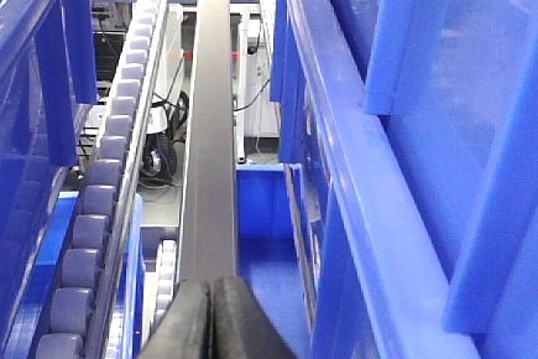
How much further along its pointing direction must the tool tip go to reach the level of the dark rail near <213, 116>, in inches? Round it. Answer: 16
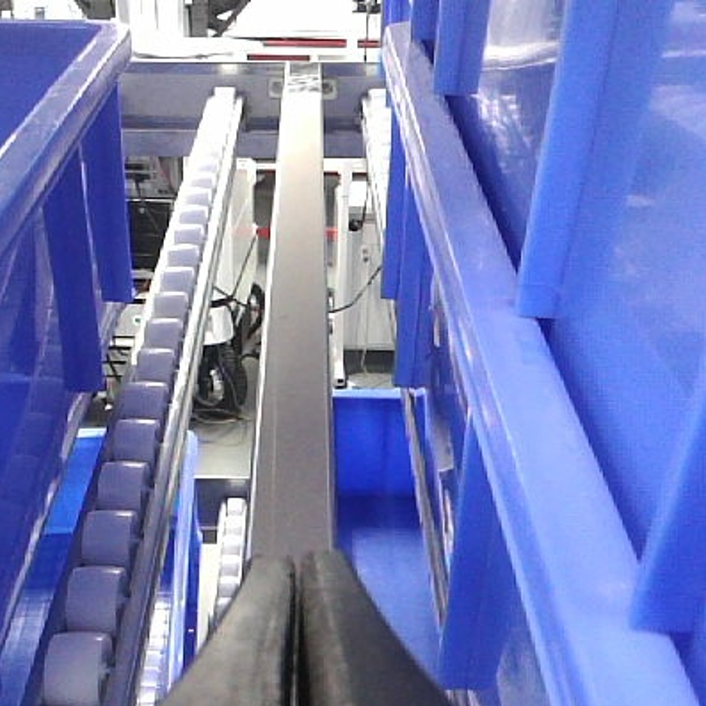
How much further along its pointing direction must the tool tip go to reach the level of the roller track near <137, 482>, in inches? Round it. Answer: 12
